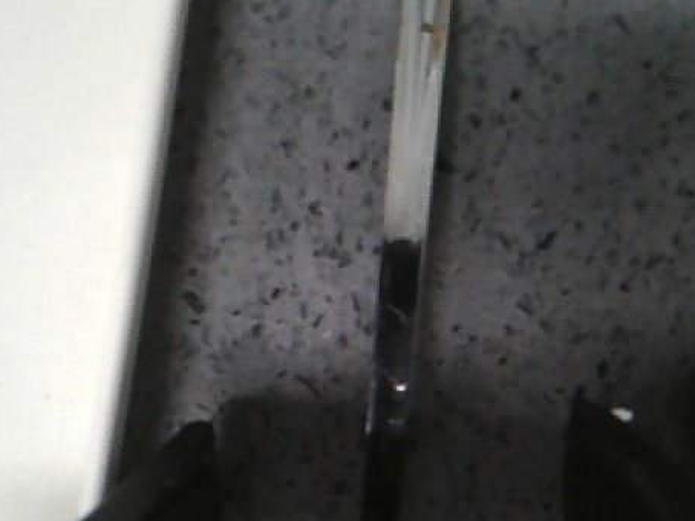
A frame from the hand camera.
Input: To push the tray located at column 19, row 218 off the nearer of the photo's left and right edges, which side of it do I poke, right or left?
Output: right
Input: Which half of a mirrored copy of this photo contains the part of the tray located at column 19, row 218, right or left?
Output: right
